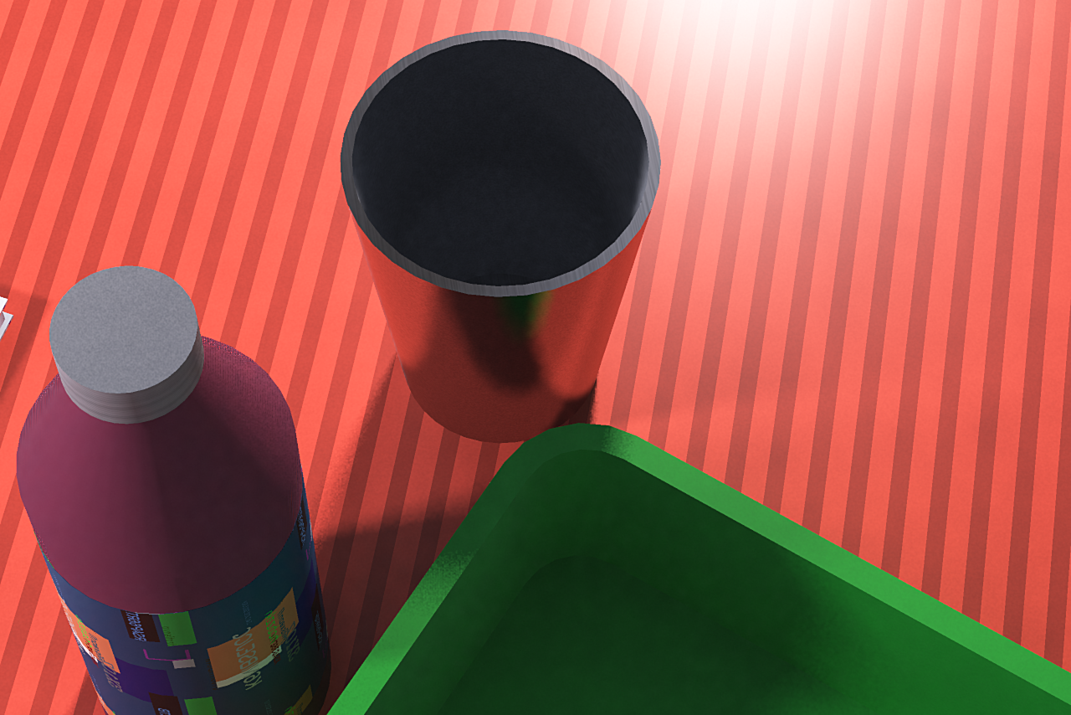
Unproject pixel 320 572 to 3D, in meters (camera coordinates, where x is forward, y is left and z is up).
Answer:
(0.667, 0.059, -0.059)

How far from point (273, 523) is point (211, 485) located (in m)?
0.023

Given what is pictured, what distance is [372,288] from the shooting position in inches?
28.01

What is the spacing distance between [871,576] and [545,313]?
4.06 inches

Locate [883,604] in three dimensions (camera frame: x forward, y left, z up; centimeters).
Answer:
(59.3, -8.5, -6.0)

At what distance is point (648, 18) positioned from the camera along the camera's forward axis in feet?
2.497

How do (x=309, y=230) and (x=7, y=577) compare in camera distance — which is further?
(x=309, y=230)

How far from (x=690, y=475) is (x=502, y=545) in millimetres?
51

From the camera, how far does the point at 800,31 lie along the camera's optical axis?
2.491ft

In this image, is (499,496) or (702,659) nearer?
(499,496)

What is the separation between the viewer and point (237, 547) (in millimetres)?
531

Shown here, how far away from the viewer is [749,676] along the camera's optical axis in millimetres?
650

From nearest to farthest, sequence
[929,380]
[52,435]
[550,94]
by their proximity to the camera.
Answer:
1. [52,435]
2. [550,94]
3. [929,380]

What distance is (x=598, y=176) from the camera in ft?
2.150

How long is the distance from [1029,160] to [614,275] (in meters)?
0.183

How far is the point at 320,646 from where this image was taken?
2.046 ft

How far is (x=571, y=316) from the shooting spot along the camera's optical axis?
0.616 metres

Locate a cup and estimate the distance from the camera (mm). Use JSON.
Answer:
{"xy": [500, 208], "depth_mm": 686}
